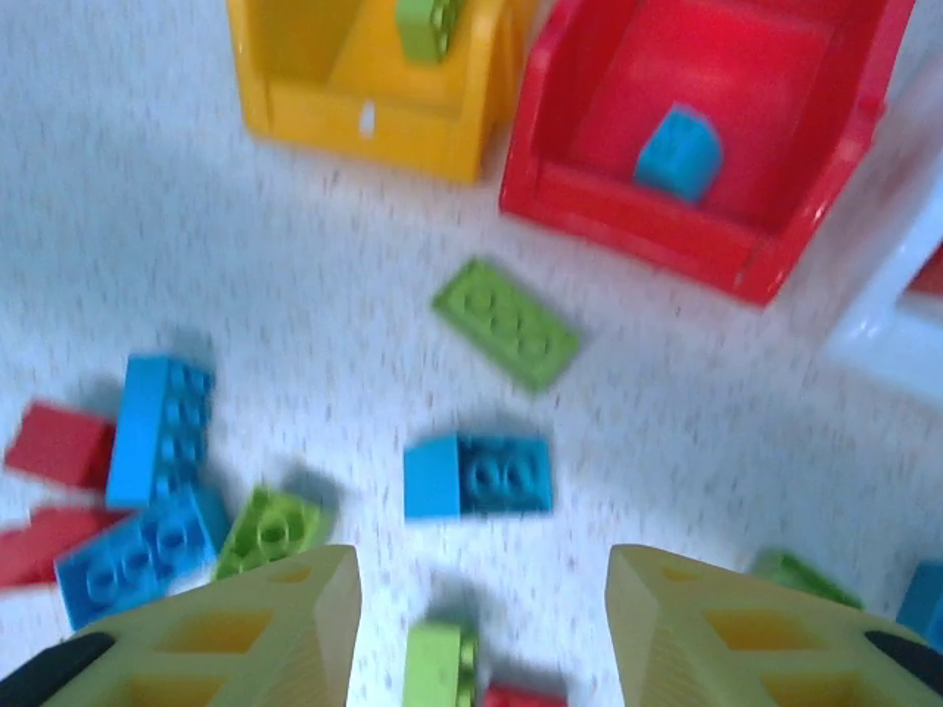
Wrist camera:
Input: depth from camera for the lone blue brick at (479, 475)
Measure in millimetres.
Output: 225 millimetres
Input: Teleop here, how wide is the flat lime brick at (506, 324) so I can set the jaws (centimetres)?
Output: 3.3 centimetres
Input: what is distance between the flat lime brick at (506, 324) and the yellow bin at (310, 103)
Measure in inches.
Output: 5.4 inches
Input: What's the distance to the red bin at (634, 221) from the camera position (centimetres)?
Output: 23.4 centimetres
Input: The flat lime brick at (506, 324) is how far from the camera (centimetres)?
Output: 25.9 centimetres
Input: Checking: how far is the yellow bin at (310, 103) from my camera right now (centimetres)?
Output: 26.4 centimetres
